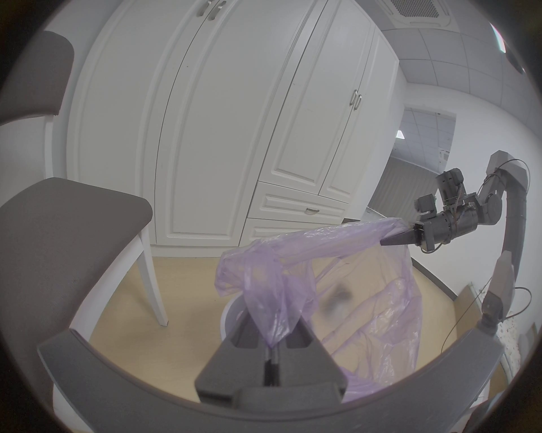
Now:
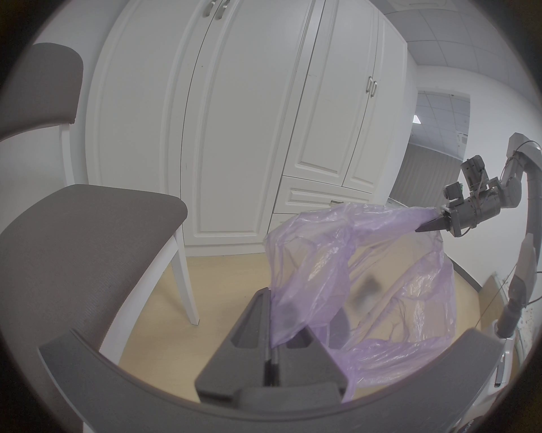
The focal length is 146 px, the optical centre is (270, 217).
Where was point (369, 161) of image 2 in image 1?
[347, 172]
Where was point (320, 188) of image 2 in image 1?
[296, 195]
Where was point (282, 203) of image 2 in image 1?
[256, 208]
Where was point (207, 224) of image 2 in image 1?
[180, 225]
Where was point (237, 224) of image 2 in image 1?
[210, 227]
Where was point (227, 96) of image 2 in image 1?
[208, 98]
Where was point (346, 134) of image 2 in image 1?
[325, 145]
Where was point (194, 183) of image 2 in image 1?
[168, 183]
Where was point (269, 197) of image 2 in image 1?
[243, 202]
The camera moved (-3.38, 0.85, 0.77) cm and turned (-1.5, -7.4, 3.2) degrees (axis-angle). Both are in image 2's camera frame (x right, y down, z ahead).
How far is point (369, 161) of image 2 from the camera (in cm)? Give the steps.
Match in image 1: (347, 172)
Lens distortion: too large to triangulate
Depth by eye ≈ 77.8 cm
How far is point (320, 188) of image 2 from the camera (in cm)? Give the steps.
Match in image 1: (296, 195)
Lens distortion: small
Without the rotation = (296, 195) rotated by (1.5, 7.4, -3.2) degrees = (315, 188)
Disparity in x = 315 - 320 = -5 px, too small to triangulate
Depth by eye ≈ 72.4 cm
